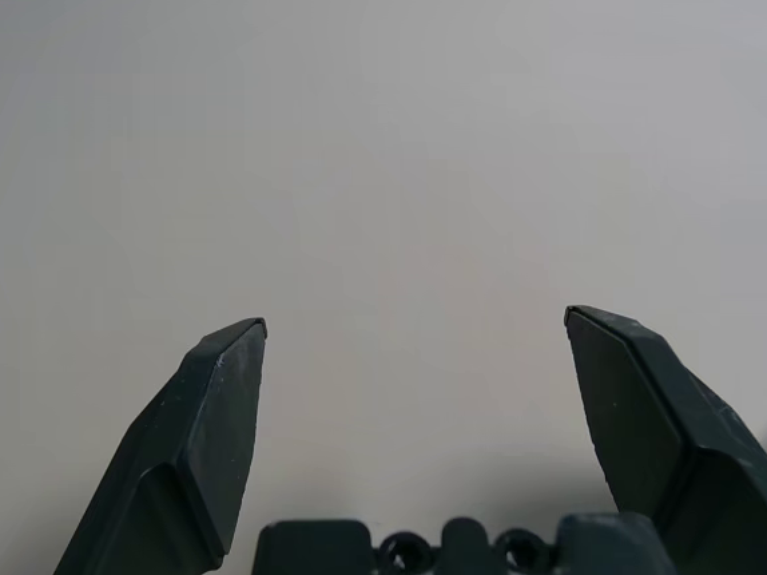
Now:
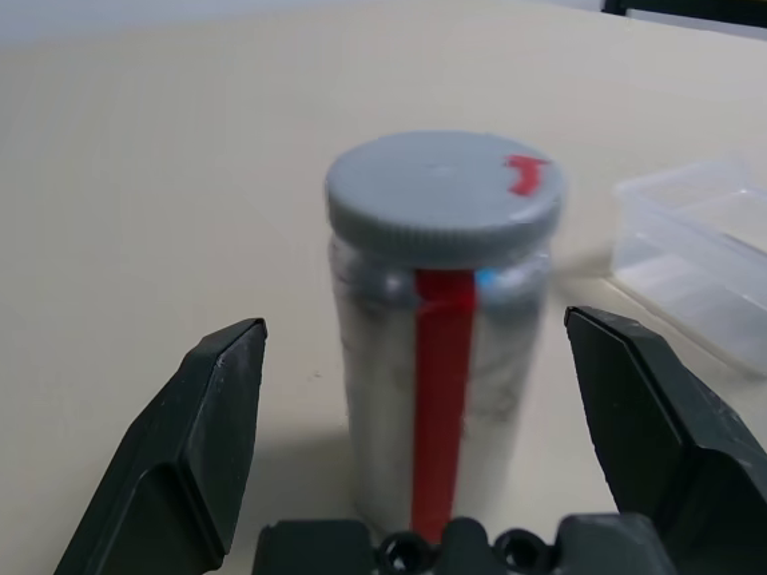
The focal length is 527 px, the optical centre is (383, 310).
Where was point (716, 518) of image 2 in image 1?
on the gripper
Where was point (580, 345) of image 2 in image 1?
on the gripper
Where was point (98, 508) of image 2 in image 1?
on the gripper
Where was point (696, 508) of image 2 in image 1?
on the gripper
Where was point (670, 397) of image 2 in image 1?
on the gripper
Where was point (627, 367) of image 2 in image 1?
on the gripper
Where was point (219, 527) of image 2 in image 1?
on the gripper
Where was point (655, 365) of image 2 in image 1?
on the gripper
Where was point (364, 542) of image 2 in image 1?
on the gripper
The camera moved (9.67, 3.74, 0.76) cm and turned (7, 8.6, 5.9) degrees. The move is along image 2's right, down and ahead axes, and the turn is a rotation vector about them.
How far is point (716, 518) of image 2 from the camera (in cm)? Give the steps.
In image 1: it moves with the camera, so can't triangulate
Depth ≈ 7.7 cm
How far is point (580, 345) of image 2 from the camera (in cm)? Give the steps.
In image 1: it moves with the camera, so can't triangulate
Depth ≈ 11.6 cm
